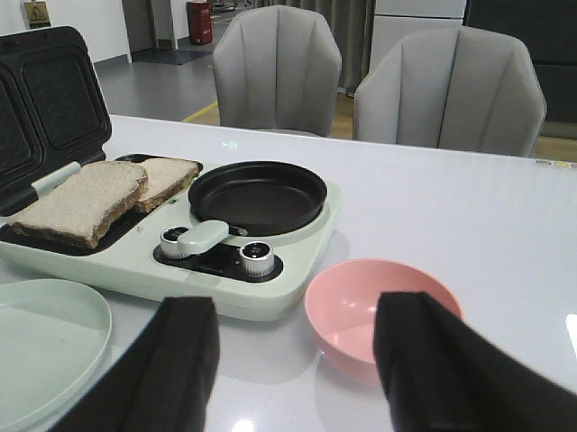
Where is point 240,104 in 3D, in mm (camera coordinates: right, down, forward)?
(-183, -403, 1772)

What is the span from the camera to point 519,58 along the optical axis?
44.81 inches

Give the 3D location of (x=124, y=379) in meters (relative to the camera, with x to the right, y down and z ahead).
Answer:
(-0.026, 0.028, 0.072)

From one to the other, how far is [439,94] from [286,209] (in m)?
0.906

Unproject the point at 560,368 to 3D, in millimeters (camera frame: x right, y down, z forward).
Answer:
(244, 145, 398)

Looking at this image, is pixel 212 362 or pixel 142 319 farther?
pixel 142 319

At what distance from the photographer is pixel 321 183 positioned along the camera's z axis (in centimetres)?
54.6

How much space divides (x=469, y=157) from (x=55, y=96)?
2.236ft

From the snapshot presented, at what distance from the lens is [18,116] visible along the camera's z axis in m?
0.532

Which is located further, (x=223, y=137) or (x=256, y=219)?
(x=223, y=137)

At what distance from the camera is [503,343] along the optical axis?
0.424m

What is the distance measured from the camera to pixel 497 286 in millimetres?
497

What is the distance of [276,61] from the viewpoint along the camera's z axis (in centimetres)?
177.2

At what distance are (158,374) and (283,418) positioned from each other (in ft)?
1.033

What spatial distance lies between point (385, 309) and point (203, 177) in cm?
48.5

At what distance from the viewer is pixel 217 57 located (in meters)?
1.666

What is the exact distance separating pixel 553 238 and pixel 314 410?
1.352 feet

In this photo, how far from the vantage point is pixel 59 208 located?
1.584 feet

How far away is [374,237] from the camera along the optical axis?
0.583 metres

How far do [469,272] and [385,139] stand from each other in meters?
0.813

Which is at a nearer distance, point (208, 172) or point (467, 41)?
point (208, 172)

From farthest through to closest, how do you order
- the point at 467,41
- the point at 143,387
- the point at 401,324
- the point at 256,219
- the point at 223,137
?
the point at 467,41
the point at 223,137
the point at 256,219
the point at 401,324
the point at 143,387

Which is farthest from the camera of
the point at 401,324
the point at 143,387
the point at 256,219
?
the point at 256,219
